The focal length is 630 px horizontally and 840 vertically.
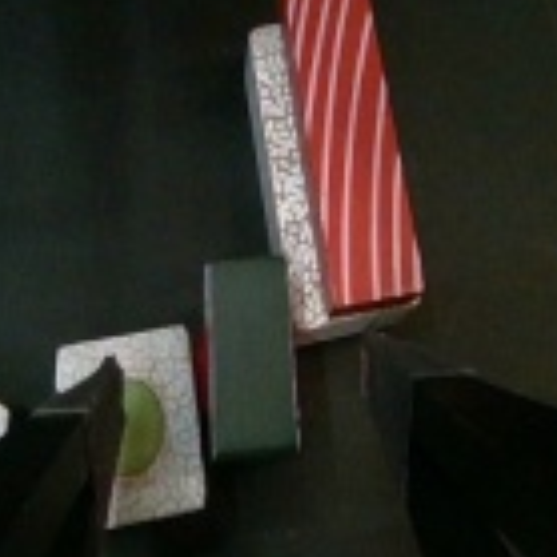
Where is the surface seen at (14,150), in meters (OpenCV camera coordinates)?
(-0.080, -0.029, 0.185)

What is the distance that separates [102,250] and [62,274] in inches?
0.50

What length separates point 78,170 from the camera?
0.186m

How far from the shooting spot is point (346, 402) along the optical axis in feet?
0.599

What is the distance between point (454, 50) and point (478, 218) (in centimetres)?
4.3

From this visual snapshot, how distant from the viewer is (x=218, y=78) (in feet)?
0.643

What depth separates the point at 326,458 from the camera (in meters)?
0.179

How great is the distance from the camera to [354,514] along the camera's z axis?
177 millimetres

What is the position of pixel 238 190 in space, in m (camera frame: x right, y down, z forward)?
(-0.012, -0.020, 0.190)

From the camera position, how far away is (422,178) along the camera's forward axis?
19.7 cm

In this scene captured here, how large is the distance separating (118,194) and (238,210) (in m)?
0.036

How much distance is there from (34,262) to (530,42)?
166 millimetres

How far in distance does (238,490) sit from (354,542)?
3.4 centimetres

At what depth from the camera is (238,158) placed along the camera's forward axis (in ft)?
0.630

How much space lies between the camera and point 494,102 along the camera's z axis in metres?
0.205

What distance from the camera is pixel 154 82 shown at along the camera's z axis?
0.193 m

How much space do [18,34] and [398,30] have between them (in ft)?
0.398

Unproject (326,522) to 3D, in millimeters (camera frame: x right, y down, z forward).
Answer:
(13, 51, 176)
